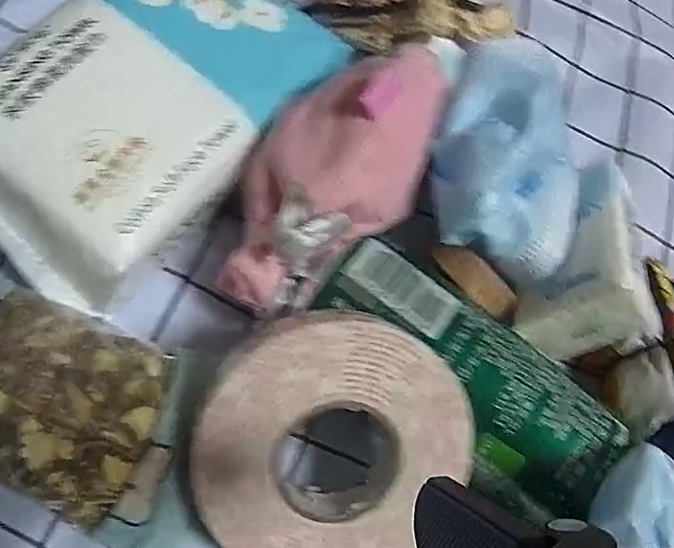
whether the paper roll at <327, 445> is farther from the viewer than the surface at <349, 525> yes
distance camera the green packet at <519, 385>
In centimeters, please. It's about 23.6cm away.
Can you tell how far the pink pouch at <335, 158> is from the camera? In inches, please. I'd estimate 9.3in.
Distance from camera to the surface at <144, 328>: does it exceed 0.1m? yes
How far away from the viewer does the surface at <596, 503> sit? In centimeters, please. Roughly 21.9cm from the viewpoint.
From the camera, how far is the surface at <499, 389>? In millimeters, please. 234mm.
